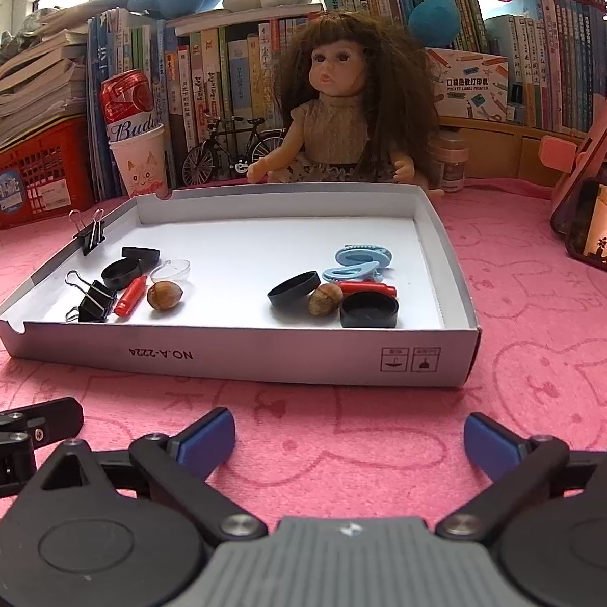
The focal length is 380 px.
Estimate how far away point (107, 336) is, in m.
0.168
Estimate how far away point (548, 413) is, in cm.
16.9
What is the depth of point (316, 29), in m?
0.309
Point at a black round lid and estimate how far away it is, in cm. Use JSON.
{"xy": [299, 286], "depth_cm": 22.7}
